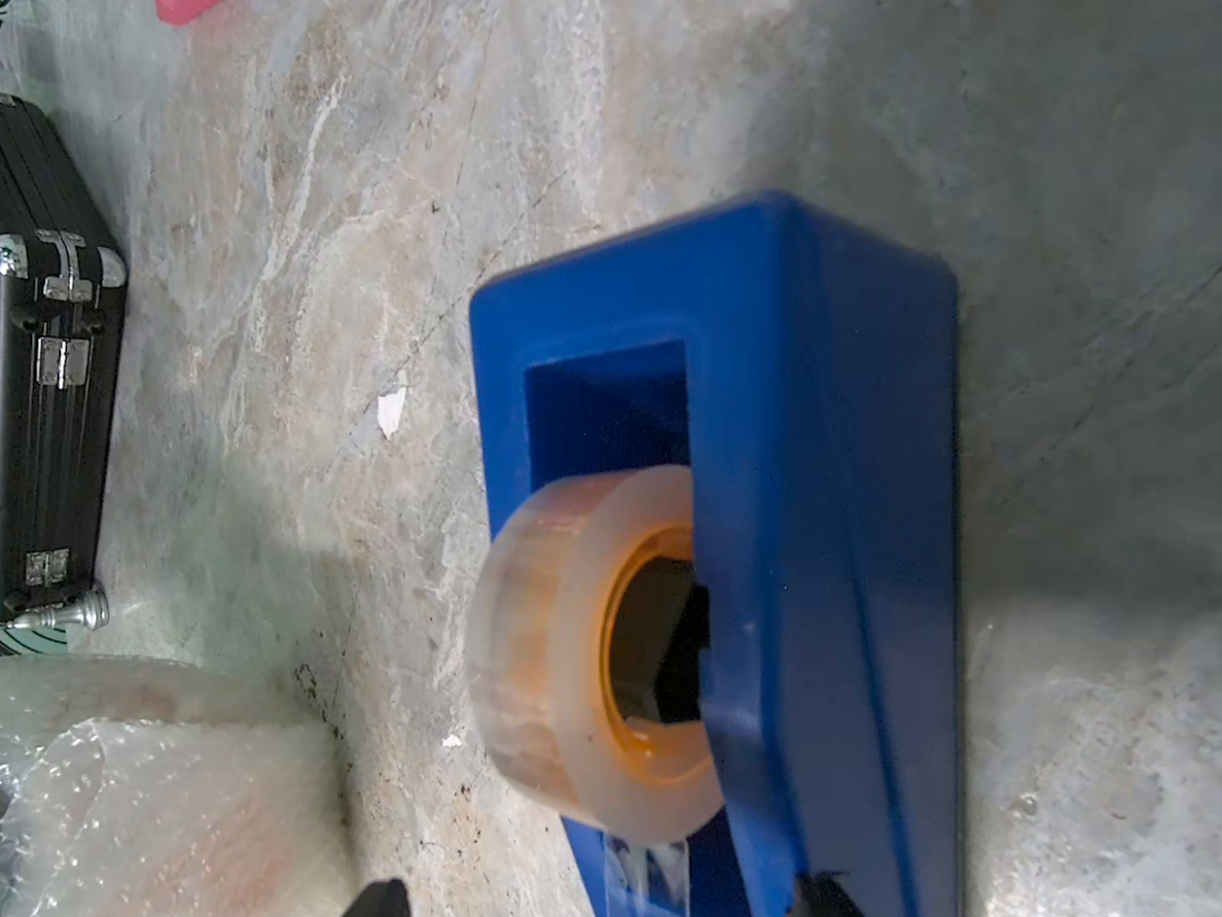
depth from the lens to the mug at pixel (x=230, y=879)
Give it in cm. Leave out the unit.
24.2
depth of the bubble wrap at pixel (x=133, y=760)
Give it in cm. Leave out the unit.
21.1
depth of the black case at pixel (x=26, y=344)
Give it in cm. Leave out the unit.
39.9
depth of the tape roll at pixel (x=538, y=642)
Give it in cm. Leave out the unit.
8.7
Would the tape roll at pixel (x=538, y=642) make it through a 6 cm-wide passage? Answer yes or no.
Yes
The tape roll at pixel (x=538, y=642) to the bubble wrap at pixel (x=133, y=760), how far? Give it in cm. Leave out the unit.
18.7
